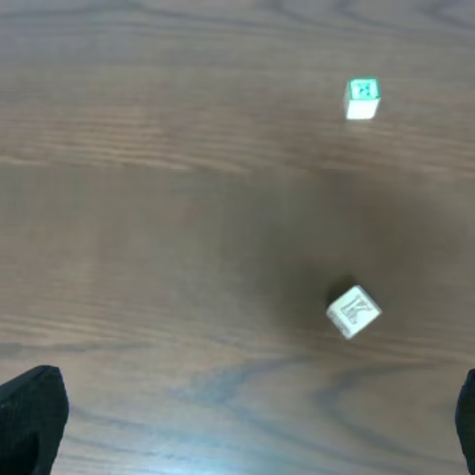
- tool tip to the plain pale cube @ (352,310): 28 cm
